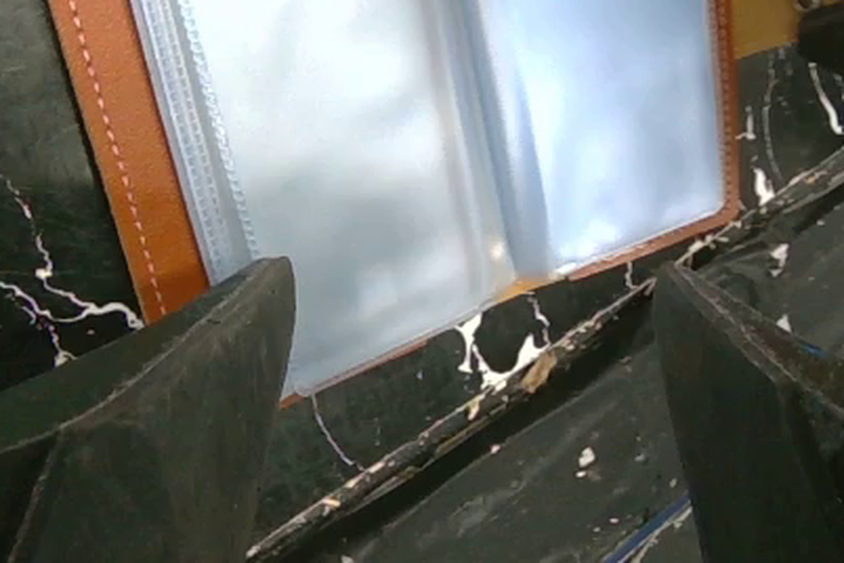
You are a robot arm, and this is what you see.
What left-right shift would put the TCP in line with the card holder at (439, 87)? Left by 0.8 cm.
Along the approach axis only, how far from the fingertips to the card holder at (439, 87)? 5.1 cm.
